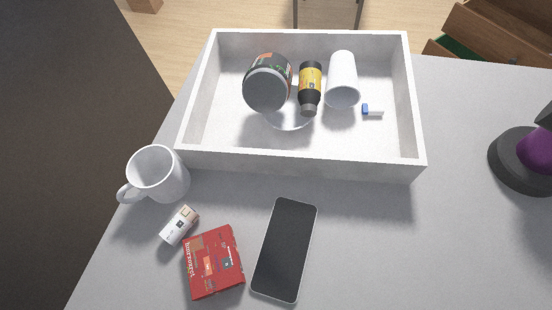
**Question:** Tell me which of the cup at 342,77 and the battery at 179,225 is more distant from the lens. Answer in a sentence.
**Answer:** In this photo, of the cup at 342,77 and the battery at 179,225, the more distant one is the cup.

**Question:** distance from the box at 212,262 to the battery at 179,225? Answer in a sentence.
**Answer:** The straight-line distance between the box at 212,262 and the battery at 179,225 is 8.2 cm.

**Question:** Camera distance of the plug at 373,109? Answer in a sentence.
**Answer:** The plug at 373,109 lies at roughly 52.7 cm from the camera.

**Question:** Guess how far the point at 77,120 is from the lens. Answer in a sentence.
**Answer:** The image puts the point at 77,120 at a depth of 67.4 cm.

